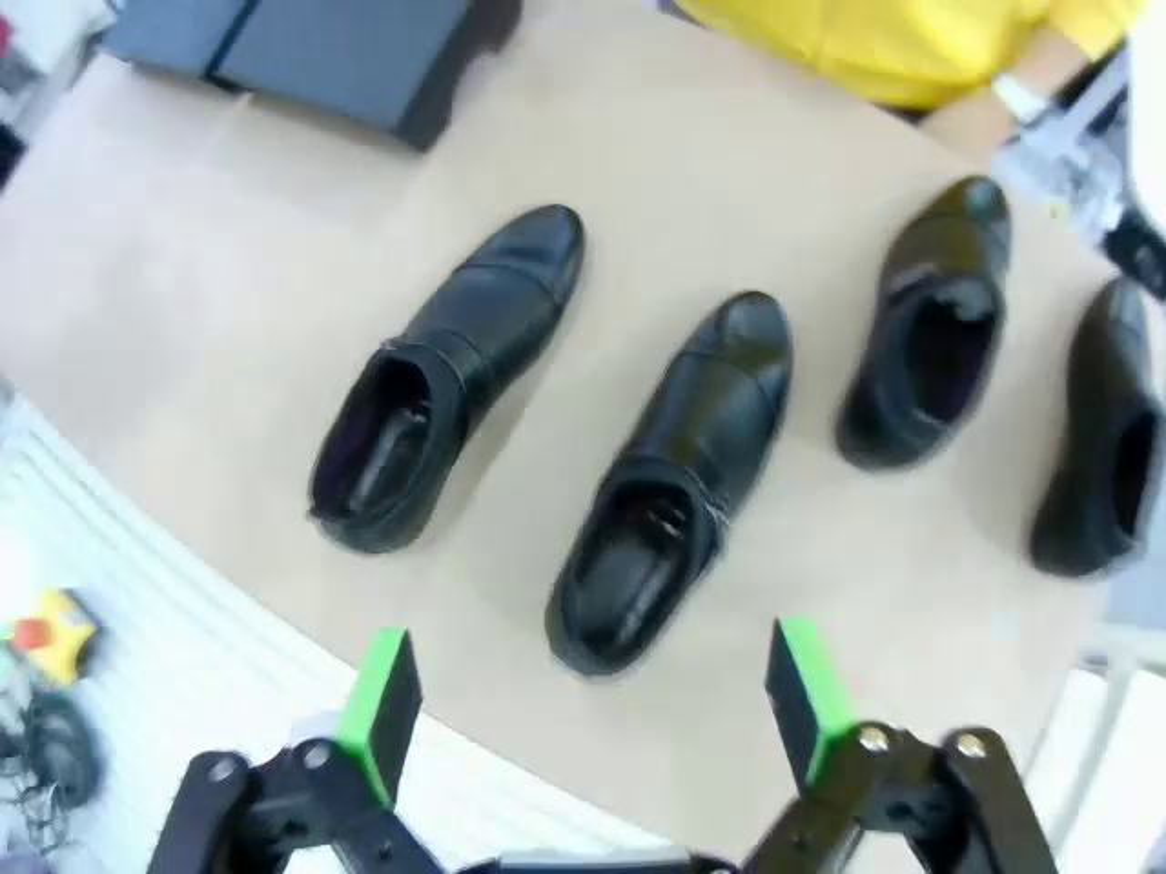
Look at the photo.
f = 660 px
Input: Distance of the black dress shoe at (439, 383) from the lens? Roughly is fine.
Output: 36 cm.
Input: how wide would u say the black dress shoe at (439, 383) is
Roughly is fine.
Output: 7 cm.
Input: Checking: how far is the glossy black shoe at (937, 328) from the black dress shoe at (439, 383)? Roughly is fine.
Output: 31 cm.
